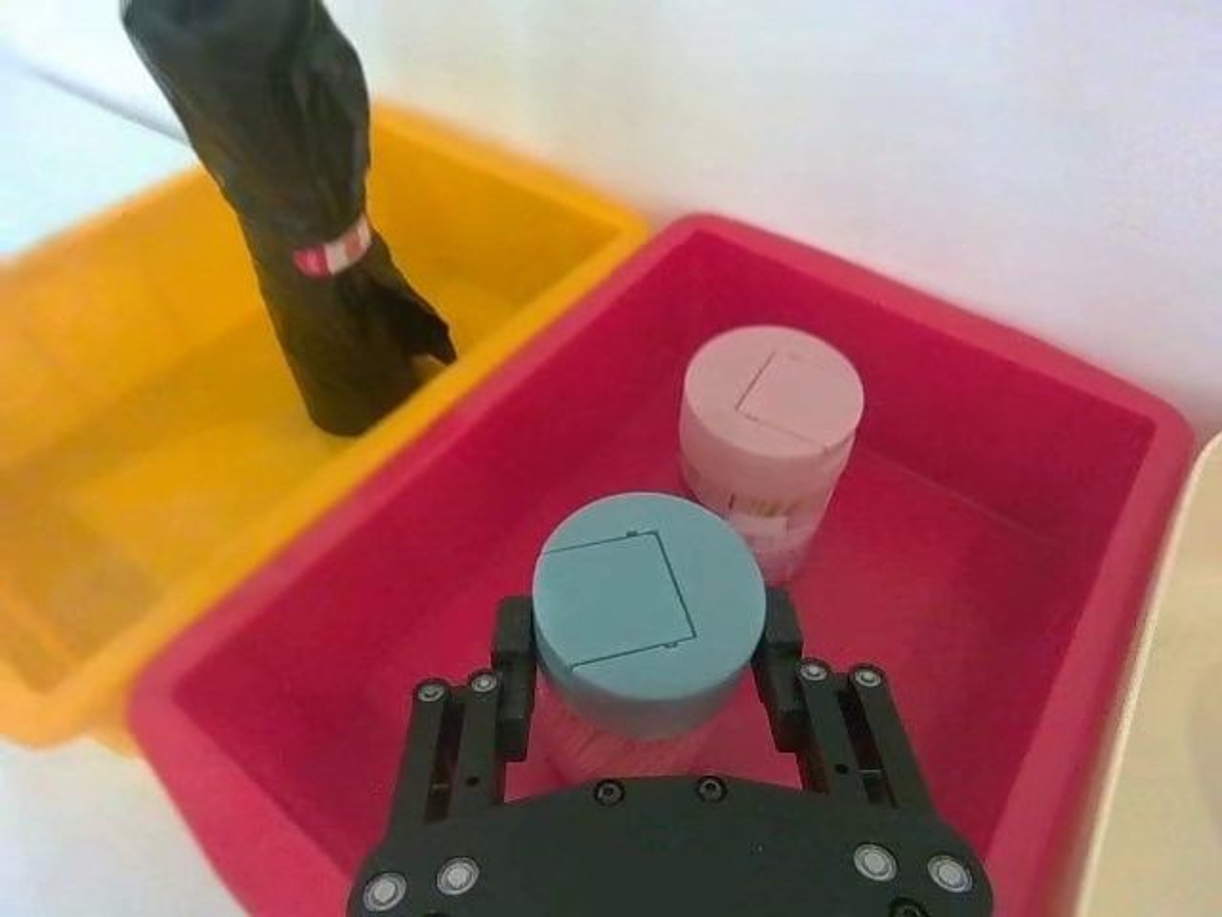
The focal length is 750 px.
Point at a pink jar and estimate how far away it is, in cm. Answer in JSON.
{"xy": [768, 446], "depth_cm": 19.4}
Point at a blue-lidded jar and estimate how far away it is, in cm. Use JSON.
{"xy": [625, 616], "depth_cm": 15.8}
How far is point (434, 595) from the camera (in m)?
0.241
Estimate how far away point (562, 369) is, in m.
0.241
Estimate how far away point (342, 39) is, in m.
0.195
